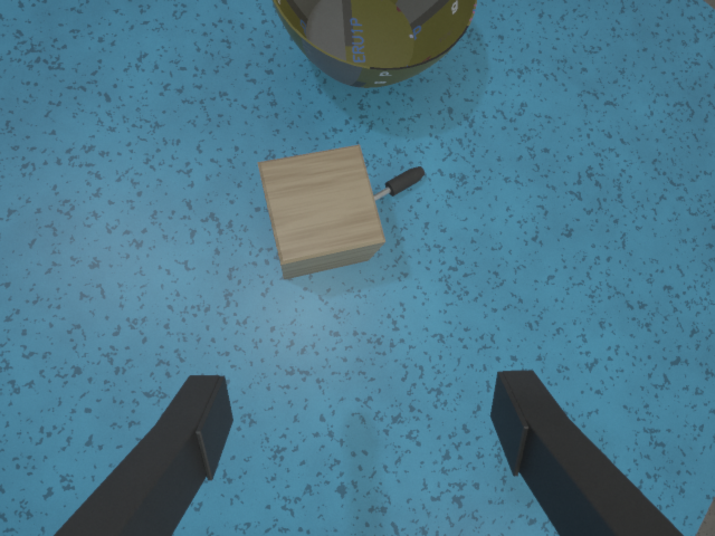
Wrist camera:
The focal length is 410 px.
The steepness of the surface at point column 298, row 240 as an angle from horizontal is 0°.
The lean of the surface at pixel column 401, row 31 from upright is 90°.
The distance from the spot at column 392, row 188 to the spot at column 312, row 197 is 7.3cm.
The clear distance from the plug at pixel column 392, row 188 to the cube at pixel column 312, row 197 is 0.7cm.
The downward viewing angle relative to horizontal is 77°.
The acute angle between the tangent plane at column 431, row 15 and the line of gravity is 29°.
